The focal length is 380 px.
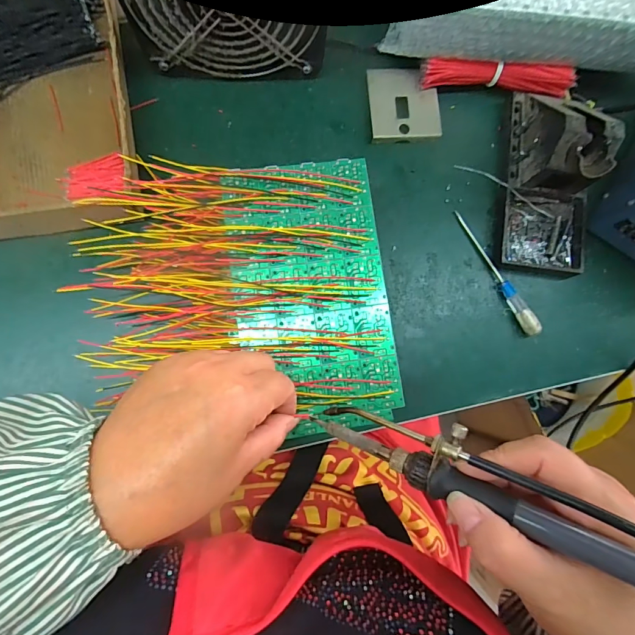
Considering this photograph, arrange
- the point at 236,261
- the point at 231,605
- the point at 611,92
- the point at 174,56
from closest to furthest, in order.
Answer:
the point at 231,605 < the point at 236,261 < the point at 174,56 < the point at 611,92

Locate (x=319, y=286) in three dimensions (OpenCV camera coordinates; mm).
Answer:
(1, -21, 261)

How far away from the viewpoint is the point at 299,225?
0.27 m

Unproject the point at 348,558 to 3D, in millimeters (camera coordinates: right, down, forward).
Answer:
(19, 144, 230)

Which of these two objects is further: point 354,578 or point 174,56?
point 174,56

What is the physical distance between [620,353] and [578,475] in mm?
237

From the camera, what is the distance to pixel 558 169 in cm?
30.9

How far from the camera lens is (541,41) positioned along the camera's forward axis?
1.027 ft

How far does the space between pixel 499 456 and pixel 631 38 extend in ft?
1.17

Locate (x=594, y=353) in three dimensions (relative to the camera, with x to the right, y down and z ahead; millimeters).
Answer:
(250, 33, 347)

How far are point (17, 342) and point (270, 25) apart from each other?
1.047 ft

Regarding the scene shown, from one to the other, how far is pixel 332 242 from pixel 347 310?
0.05 meters

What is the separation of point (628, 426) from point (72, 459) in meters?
0.96

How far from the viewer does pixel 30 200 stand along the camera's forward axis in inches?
12.67

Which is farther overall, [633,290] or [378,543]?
[633,290]

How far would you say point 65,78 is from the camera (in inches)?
13.08

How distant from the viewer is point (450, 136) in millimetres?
357

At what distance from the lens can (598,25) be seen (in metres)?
0.30

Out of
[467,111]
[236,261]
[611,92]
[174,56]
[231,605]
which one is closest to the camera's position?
[231,605]

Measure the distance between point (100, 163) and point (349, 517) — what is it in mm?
348

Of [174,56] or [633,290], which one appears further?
[633,290]

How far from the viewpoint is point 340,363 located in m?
0.26

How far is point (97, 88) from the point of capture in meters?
0.33
